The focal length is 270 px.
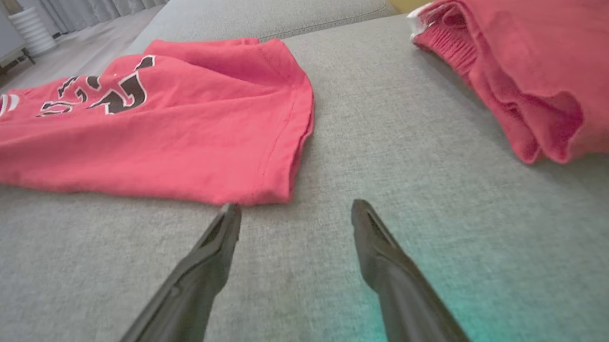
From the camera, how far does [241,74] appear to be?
20.1 cm

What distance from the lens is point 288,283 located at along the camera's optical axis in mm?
102

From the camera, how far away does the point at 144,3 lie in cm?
292.7

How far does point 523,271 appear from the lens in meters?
0.096

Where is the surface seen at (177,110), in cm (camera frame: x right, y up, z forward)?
(-8.1, 3.9, 17.3)

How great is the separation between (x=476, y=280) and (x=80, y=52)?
9.491 feet

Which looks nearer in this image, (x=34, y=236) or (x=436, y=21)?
(x=34, y=236)

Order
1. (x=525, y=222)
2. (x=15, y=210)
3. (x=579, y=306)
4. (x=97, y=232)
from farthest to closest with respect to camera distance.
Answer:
(x=15, y=210) → (x=97, y=232) → (x=525, y=222) → (x=579, y=306)

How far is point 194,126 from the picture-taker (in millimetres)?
167

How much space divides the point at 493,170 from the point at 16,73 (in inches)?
126.51

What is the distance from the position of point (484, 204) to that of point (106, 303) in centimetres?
16.2

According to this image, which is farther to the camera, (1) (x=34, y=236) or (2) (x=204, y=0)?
(2) (x=204, y=0)

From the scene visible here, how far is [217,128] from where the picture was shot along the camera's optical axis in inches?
6.54

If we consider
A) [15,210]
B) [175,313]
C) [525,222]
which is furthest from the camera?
[15,210]

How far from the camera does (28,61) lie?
2286 mm

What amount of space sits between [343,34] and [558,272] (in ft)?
0.865

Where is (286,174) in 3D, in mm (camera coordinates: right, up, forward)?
(-8, -2, 124)

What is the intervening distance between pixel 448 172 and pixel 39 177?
23.0cm

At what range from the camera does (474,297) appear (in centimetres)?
9.2

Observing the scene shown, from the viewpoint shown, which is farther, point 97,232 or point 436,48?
point 436,48

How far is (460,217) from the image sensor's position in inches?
4.43

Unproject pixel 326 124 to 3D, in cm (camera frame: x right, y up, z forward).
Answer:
(1.3, 2.7, 16.4)

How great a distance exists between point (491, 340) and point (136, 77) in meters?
0.271
